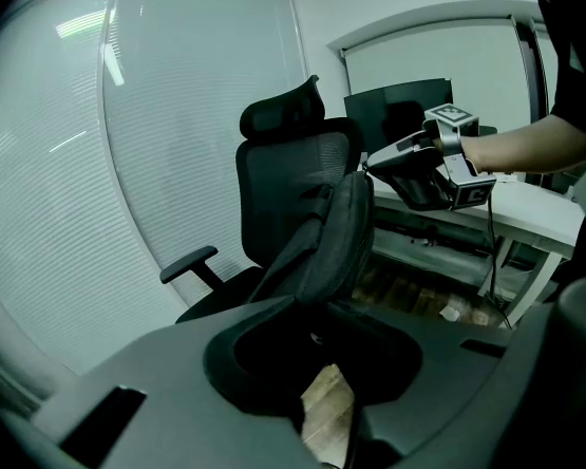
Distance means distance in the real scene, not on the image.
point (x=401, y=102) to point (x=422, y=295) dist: 1.278 m
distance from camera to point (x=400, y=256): 1.242 m
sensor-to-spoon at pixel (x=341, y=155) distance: can't see any spoon
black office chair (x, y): (x=287, y=151)
